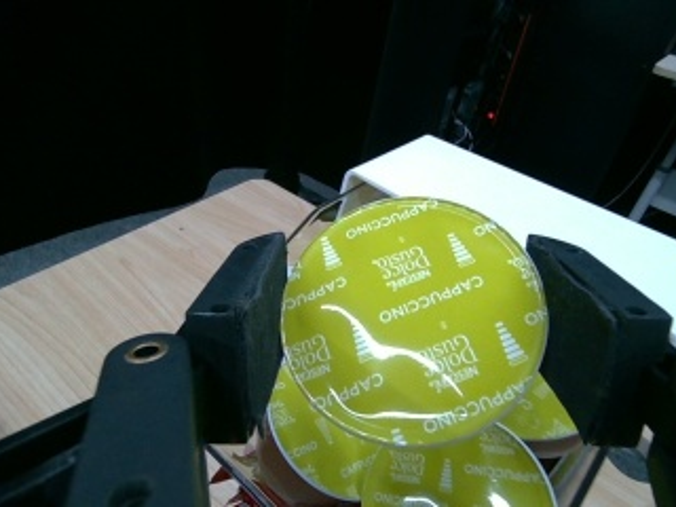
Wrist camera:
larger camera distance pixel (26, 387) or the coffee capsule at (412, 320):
pixel (26, 387)
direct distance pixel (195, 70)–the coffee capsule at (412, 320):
132 cm
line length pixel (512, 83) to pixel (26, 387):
178 cm
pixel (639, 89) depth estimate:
125 cm
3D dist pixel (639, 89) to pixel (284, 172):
109 cm
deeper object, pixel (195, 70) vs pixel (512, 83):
pixel (512, 83)
